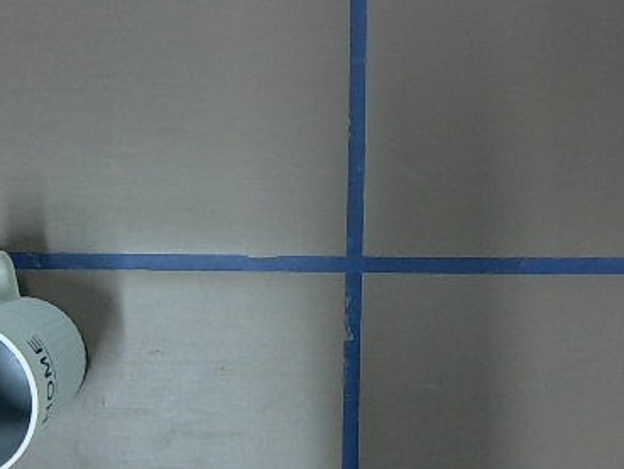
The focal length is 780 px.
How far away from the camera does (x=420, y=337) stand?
47.5 cm

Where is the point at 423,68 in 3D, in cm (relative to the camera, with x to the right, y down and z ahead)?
(6.6, -9.8, 46.4)

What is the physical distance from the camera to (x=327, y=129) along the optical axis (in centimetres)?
46.6

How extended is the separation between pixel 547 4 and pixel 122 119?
0.259 m

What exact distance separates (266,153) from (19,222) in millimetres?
154

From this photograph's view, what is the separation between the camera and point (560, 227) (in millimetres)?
472

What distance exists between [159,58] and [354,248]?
0.161 m

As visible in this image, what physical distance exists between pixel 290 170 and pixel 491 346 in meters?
0.161

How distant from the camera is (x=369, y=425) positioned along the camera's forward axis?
0.479 meters

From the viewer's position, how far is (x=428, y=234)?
47.1 centimetres

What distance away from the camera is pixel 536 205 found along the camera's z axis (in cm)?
47.1

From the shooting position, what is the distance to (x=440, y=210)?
470mm

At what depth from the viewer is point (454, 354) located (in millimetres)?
476

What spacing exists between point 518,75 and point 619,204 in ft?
0.321

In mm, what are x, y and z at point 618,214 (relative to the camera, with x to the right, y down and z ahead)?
(182, -12, 472)

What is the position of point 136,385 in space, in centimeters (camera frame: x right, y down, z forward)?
(-10.7, 9.2, 47.5)

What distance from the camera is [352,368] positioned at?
0.476 metres
